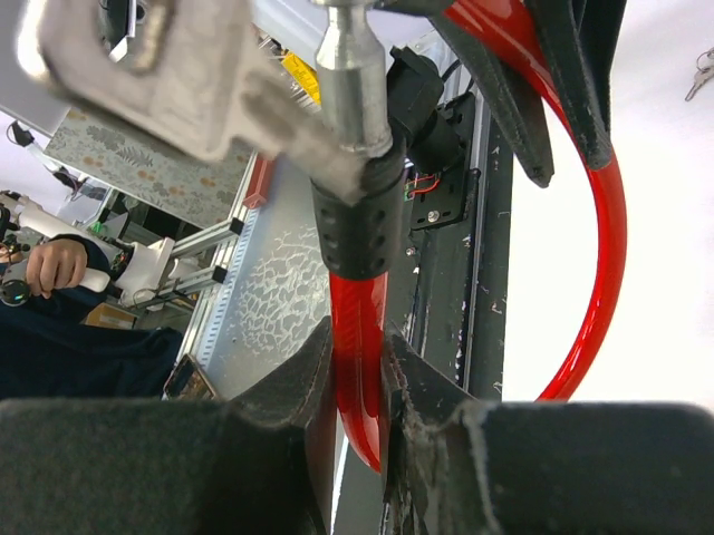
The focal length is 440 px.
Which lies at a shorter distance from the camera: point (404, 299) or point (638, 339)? Point (638, 339) is closer.
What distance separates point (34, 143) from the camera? 262.0 cm or so.
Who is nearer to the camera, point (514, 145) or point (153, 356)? Point (514, 145) sits closer.
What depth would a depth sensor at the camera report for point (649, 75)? Its depth is about 41.9 cm.
